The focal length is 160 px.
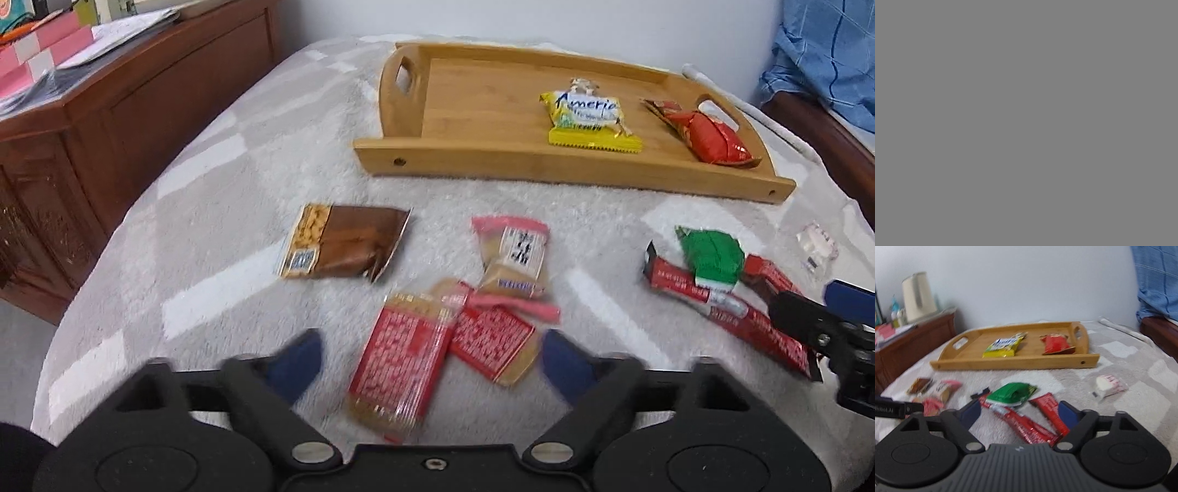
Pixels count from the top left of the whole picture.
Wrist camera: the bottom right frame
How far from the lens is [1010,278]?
654 millimetres

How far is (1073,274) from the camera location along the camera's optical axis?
1.903 feet

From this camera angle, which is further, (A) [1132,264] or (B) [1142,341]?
(A) [1132,264]

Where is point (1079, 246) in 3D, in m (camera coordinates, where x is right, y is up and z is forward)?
(0.242, 0.534, 0.495)

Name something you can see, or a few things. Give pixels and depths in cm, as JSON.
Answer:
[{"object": "red snack bag", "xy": [1055, 343], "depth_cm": 29.3}, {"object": "wooden tray", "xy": [1013, 362], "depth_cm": 29.4}, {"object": "white packet", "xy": [1109, 386], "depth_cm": 20.4}, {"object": "yellow snack bag", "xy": [1004, 347], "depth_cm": 33.8}, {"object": "green packet", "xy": [1012, 394], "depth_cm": 21.5}]

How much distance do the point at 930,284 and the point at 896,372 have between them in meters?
0.633

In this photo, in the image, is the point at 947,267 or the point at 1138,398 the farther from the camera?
the point at 947,267

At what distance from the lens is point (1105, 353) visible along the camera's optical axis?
12.52 inches

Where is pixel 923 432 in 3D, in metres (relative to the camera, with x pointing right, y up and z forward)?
(-0.048, -0.031, 0.057)

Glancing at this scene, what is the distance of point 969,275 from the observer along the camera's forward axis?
0.680 m

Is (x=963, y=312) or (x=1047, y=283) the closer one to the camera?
(x=1047, y=283)

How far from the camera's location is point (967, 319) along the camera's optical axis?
2.692ft

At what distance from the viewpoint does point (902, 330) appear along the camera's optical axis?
1.642 ft

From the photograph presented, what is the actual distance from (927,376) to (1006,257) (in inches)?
24.79

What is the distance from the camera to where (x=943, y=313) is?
26.46 inches

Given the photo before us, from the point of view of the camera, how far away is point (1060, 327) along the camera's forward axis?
0.481m

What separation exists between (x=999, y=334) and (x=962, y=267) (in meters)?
0.521

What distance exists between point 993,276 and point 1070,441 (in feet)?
2.608
